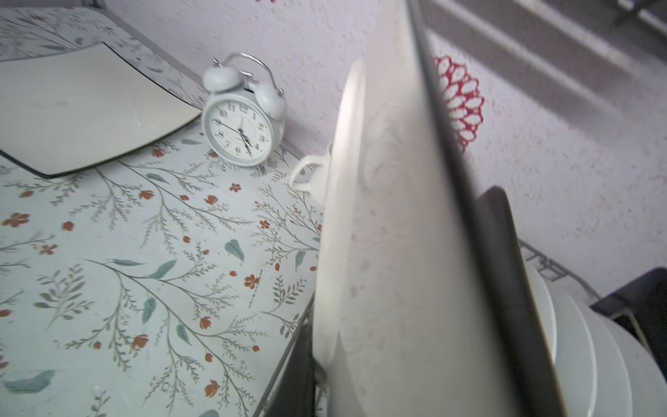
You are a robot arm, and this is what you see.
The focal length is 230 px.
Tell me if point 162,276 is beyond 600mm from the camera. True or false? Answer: False.
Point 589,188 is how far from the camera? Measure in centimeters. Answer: 33.4cm.
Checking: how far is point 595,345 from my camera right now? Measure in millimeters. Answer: 186mm.
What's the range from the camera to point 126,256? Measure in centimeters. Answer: 25.3cm.
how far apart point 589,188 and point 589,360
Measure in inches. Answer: 10.6in.
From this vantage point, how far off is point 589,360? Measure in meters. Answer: 0.178m.
